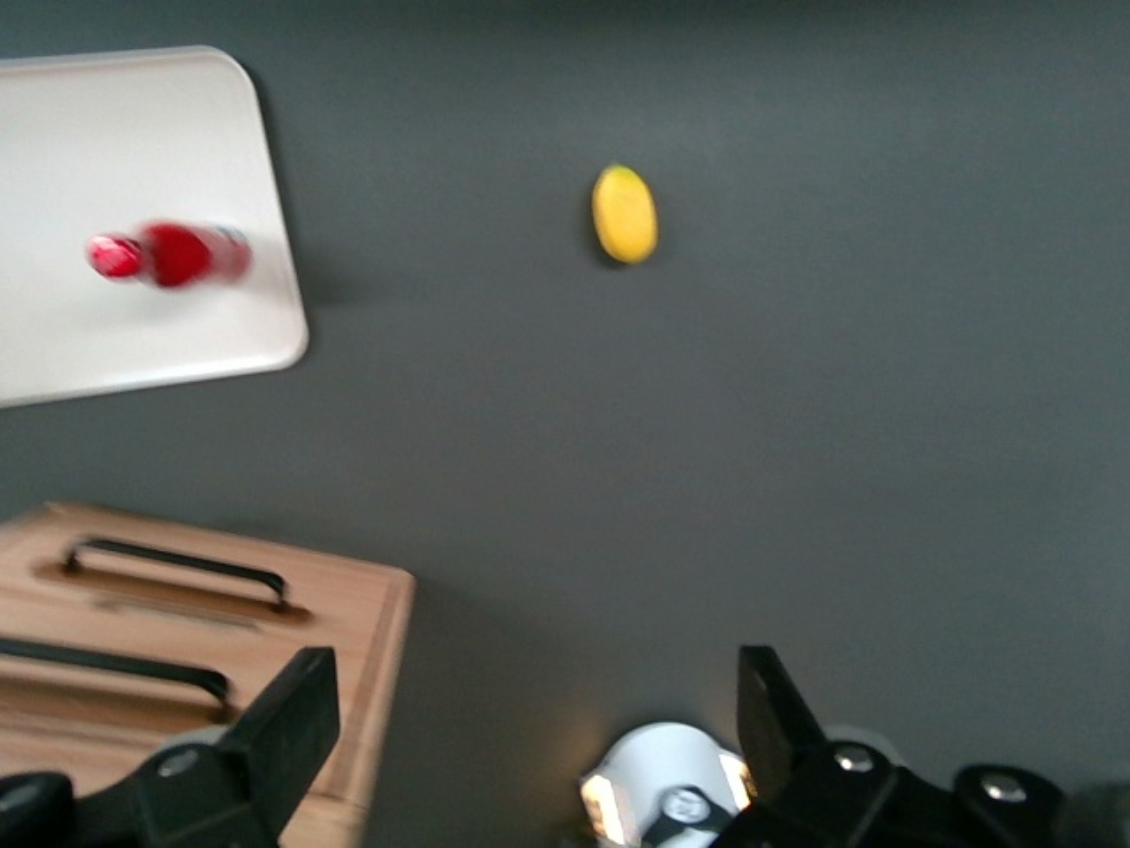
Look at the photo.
### Estimate the offset from the camera to the bottle in mm, expressed along x right, y up, z backward.
(-278, 117, -466)

